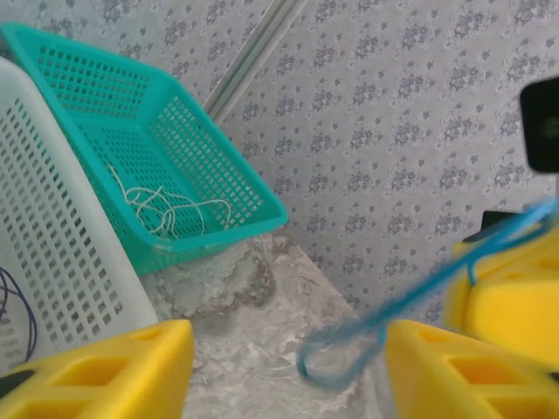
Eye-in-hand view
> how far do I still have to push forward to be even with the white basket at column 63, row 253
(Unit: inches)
6.7 inches
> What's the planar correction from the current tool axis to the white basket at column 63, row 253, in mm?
Left 188 millimeters, down 84 millimeters
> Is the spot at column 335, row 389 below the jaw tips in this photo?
Yes
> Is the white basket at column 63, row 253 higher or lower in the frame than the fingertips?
Higher
